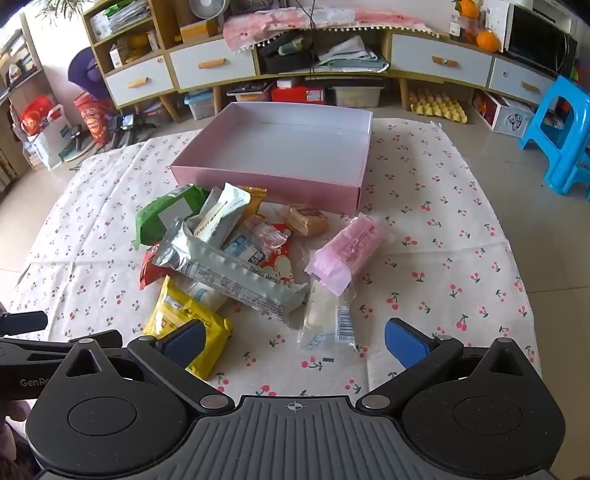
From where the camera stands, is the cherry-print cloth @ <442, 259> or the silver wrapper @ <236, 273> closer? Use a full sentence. Between the silver wrapper @ <236, 273> and the cherry-print cloth @ <442, 259>, the nearer to the camera turns out to be the silver wrapper.
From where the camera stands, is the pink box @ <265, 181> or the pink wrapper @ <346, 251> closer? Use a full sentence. Between the pink wrapper @ <346, 251> and the pink box @ <265, 181>, the nearer to the camera turns out to be the pink wrapper.
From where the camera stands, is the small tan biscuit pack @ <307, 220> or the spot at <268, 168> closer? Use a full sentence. Between the spot at <268, 168> and the small tan biscuit pack @ <307, 220>, the nearer to the camera turns out to be the small tan biscuit pack @ <307, 220>.
